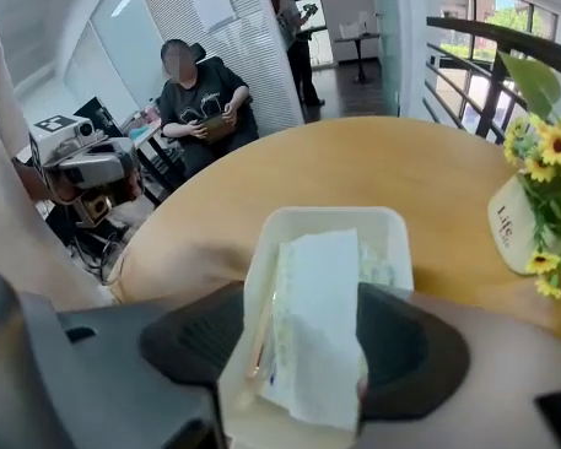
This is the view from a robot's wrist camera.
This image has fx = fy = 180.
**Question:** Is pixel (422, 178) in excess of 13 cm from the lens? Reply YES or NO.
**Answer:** YES.

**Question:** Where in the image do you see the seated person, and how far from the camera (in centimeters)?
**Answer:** (197, 103), 102.0 cm

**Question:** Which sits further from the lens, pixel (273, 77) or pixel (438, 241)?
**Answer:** Pixel (273, 77).

